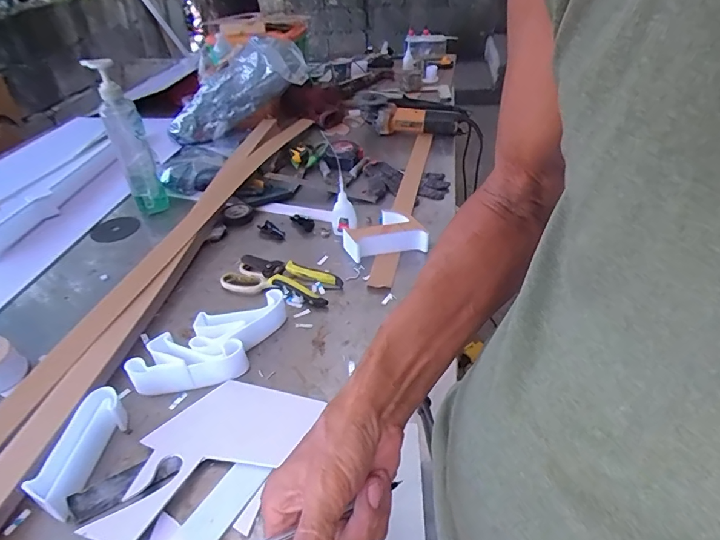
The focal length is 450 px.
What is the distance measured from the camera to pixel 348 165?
40.04 inches

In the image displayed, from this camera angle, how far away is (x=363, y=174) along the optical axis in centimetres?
101.9

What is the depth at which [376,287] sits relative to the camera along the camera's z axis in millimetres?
695

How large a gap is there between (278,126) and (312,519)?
113.6 centimetres

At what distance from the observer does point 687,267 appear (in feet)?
0.563

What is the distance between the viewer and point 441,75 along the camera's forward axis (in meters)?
1.577

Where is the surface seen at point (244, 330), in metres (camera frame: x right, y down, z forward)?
(-0.150, 0.079, 0.585)

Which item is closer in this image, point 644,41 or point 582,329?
point 644,41

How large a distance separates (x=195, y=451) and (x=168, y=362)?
0.126 metres

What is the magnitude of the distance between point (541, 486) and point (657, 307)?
101 millimetres

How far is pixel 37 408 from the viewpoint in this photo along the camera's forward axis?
20.69 inches

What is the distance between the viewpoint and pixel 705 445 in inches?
6.48

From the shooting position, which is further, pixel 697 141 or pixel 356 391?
pixel 356 391

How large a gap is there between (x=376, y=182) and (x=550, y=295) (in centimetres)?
71.2

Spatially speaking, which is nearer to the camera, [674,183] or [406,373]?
[674,183]

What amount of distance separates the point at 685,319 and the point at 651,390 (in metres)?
0.036

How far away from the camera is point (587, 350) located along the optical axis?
23.6cm

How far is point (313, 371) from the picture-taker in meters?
0.571

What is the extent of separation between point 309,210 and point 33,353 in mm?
520

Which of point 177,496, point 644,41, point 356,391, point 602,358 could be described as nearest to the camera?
point 644,41

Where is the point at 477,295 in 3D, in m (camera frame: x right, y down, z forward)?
(0.096, 0.020, 0.365)

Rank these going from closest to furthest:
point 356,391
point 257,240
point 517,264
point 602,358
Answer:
point 602,358 → point 356,391 → point 517,264 → point 257,240

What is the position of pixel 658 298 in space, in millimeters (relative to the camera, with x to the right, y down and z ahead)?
(125, 12, 187)
